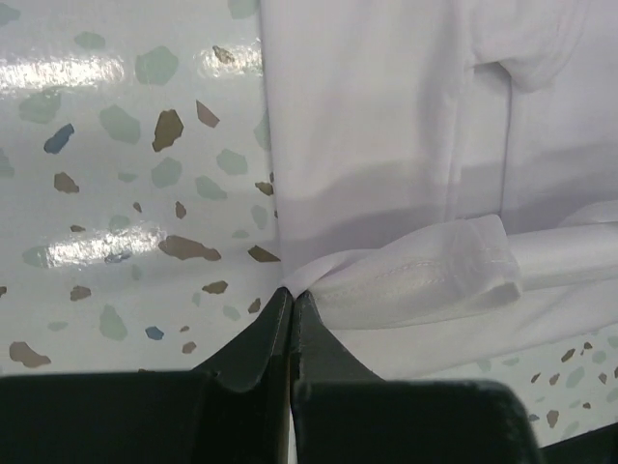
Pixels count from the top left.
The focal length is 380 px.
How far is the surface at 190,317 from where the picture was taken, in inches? 8.2 inches
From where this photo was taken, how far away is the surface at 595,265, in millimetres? 169 millimetres
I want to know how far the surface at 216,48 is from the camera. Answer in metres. 0.171 metres
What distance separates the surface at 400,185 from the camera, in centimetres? 21.2 centimetres
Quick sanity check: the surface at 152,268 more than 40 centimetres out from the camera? no
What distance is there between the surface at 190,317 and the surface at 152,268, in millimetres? 35 millimetres
